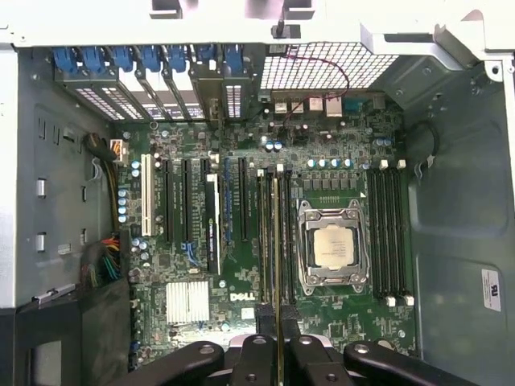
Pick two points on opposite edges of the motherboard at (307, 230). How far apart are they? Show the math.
Actual span ≈ 30.4 cm
Endpoints: (131, 241), (408, 225)
Span in the image = √((408 - 131)² + (241 - 225)²) = 277 px
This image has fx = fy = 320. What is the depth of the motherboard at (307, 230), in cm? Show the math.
Depth = focal length × actual span / span in the image = 320 × 30.4 / 277 = 35.1 cm
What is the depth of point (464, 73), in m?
0.235
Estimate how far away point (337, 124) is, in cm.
35.9
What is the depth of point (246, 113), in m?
0.336
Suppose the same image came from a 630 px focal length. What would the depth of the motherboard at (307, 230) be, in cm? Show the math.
Depth = focal length × actual span / span in the image = 630 × 30.4 / 277 = 69.1 cm
